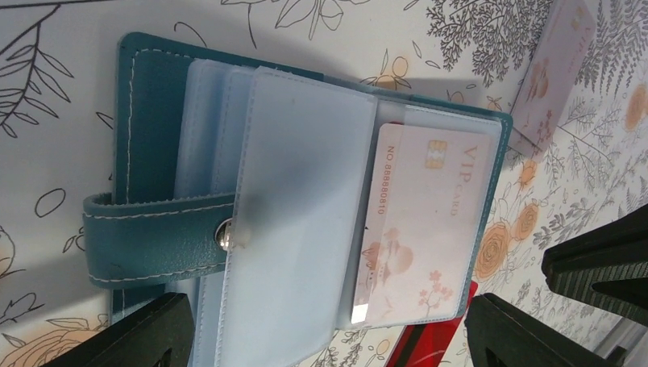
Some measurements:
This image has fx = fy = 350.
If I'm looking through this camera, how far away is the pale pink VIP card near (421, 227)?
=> The camera sees the pale pink VIP card near (421, 227) at a depth of 148 millimetres.
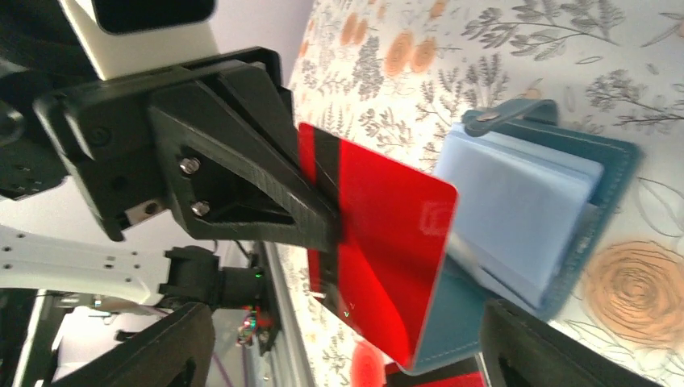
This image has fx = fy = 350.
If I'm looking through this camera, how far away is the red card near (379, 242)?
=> The camera sees the red card near (379, 242) at a depth of 103 millimetres.
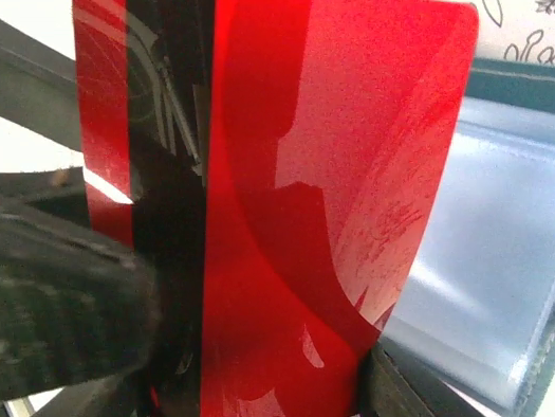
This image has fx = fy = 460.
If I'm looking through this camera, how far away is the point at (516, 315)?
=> The camera sees the point at (516, 315) at a depth of 119 millimetres.
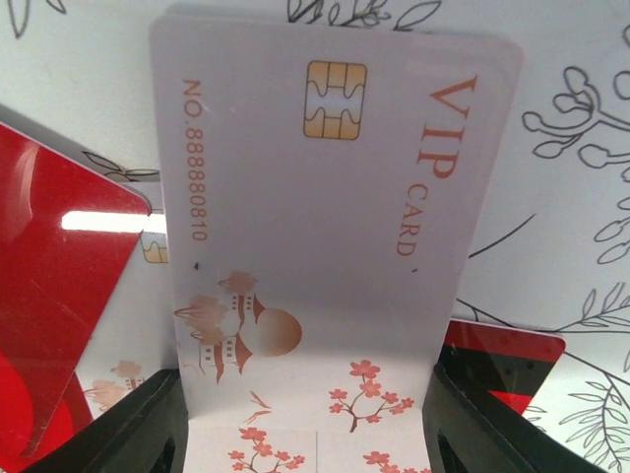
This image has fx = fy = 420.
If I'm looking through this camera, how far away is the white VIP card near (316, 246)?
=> The camera sees the white VIP card near (316, 246) at a depth of 76 millimetres.
